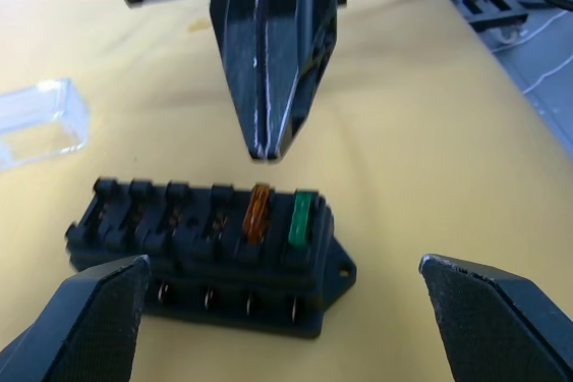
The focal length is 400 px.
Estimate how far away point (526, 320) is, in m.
0.064
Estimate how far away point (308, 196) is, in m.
0.137
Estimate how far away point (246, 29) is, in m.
0.109
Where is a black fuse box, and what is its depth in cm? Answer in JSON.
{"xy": [230, 266], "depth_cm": 13.4}
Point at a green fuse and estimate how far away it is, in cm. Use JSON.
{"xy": [298, 231], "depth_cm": 13.0}
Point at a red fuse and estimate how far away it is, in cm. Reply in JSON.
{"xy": [254, 223], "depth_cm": 13.4}
